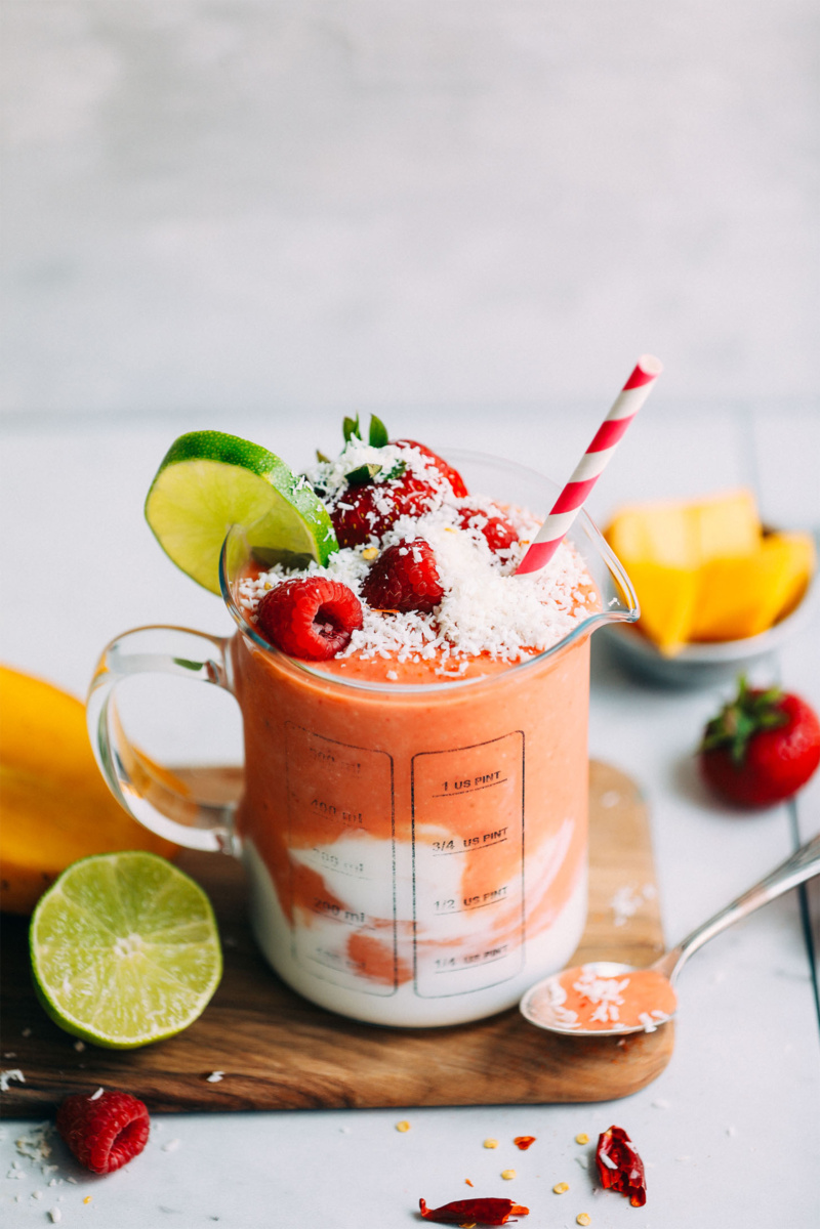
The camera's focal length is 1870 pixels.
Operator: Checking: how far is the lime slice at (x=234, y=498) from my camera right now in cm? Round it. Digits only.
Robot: 45
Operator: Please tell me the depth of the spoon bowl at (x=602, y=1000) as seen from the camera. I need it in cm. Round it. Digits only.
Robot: 48
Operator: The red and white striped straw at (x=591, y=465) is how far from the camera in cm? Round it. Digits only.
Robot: 43
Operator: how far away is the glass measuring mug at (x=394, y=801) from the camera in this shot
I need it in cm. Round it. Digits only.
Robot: 44
